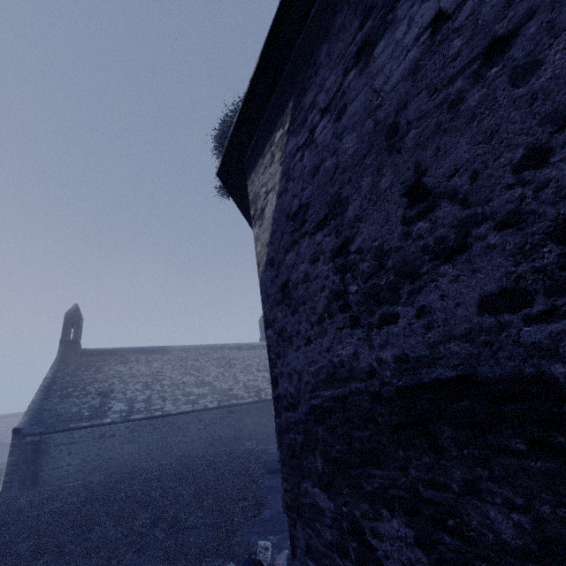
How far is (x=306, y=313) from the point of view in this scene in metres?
3.60

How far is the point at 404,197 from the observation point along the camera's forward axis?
2.39m

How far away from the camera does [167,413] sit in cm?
1980

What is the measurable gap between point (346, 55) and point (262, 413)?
2378 cm

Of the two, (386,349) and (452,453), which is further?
(386,349)

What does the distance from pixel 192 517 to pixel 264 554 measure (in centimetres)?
367

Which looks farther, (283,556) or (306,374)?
(283,556)

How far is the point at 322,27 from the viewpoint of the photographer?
3.70m

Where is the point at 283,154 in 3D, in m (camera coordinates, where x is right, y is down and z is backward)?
(0.01, -2.03, -4.46)

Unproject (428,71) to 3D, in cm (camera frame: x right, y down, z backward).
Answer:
(116, -170, -227)

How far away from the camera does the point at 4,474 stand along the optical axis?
1516 centimetres

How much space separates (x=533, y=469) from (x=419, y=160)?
2166mm

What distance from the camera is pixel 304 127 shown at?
3936mm

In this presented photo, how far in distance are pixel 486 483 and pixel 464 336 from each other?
90cm

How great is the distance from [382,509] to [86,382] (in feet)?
81.2

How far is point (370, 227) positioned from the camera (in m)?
2.71

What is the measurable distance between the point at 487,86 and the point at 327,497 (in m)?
3.87

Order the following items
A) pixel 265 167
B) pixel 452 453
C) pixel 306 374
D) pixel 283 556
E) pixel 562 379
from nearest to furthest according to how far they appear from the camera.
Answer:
pixel 562 379, pixel 452 453, pixel 306 374, pixel 283 556, pixel 265 167

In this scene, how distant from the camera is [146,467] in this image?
14242 millimetres

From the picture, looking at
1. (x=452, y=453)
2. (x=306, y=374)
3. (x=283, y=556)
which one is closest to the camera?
(x=452, y=453)

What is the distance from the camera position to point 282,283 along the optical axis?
13.8 ft

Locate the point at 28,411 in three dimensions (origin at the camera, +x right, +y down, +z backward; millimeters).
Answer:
(-15624, 7907, -17391)

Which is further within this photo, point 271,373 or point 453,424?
point 271,373
